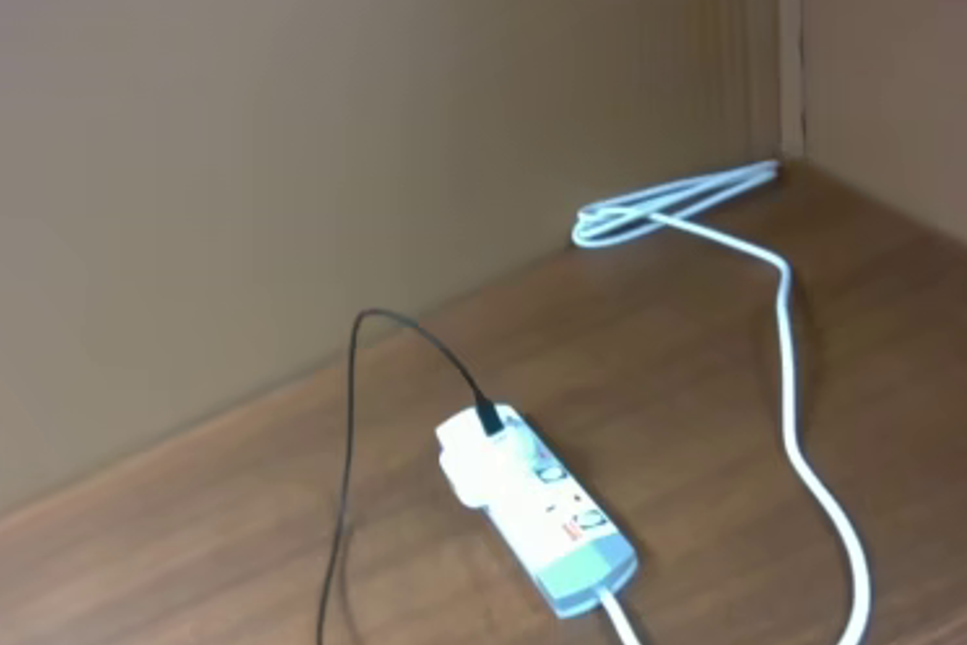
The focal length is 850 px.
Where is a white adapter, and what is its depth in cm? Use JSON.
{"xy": [505, 472], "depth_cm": 60.3}
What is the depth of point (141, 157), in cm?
68.7
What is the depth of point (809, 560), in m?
0.529
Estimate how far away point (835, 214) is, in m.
0.774
